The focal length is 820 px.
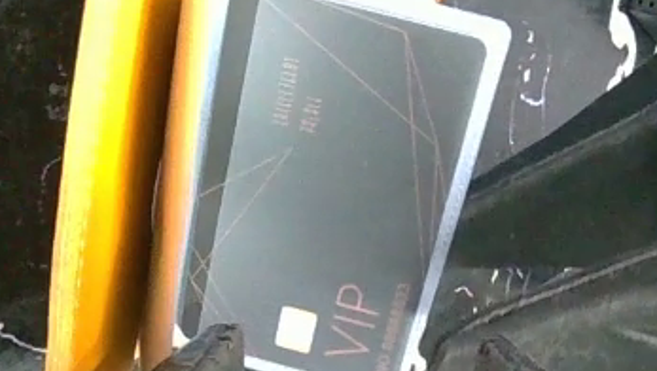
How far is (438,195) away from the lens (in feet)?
0.443

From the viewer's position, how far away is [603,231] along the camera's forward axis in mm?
191

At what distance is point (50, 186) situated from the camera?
0.175m

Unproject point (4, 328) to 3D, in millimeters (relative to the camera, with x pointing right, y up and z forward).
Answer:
(-70, -31, 178)

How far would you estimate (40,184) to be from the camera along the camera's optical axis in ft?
0.570

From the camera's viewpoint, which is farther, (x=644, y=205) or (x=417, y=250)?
(x=644, y=205)

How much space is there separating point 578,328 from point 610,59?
0.667ft

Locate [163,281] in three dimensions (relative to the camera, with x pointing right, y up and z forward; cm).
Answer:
(-2.7, -1.6, 13.7)

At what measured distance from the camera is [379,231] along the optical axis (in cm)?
13.7

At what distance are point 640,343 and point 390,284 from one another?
0.055 m

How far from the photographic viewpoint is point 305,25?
12.2cm

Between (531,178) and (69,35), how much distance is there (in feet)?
0.326

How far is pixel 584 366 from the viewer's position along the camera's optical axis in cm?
16.1

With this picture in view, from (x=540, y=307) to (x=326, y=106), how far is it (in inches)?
2.37

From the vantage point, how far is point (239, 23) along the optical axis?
0.404 feet

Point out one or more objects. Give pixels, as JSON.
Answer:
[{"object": "card holder", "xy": [103, 167]}, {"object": "black credit card", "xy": [330, 186]}]

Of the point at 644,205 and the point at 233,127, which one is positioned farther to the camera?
the point at 644,205

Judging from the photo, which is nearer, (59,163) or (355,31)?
(355,31)
